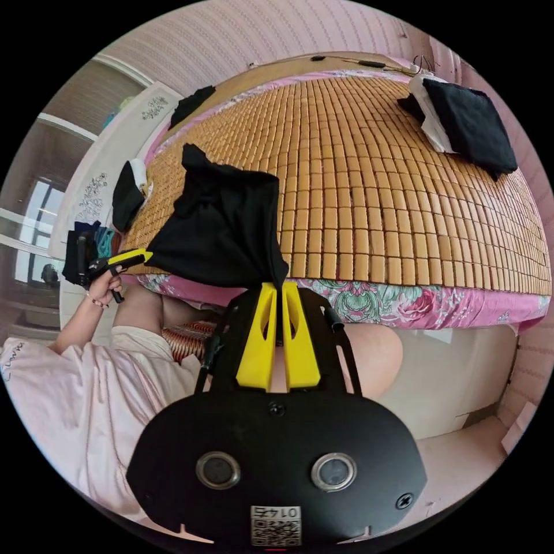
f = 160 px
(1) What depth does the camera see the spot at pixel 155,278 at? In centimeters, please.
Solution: ~57.9 cm.
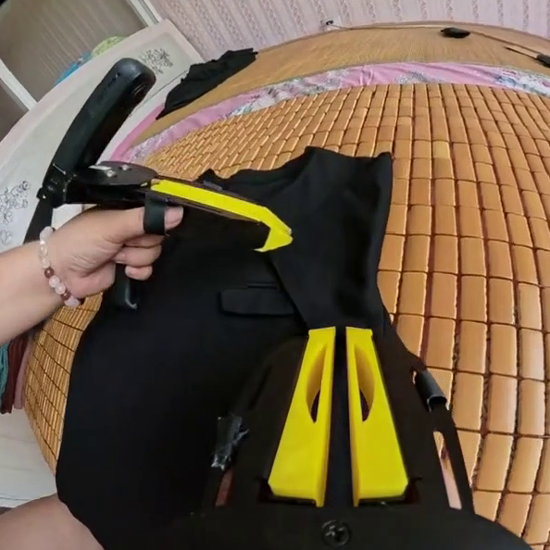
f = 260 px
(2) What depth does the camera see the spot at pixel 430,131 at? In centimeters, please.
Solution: ~37.9 cm.
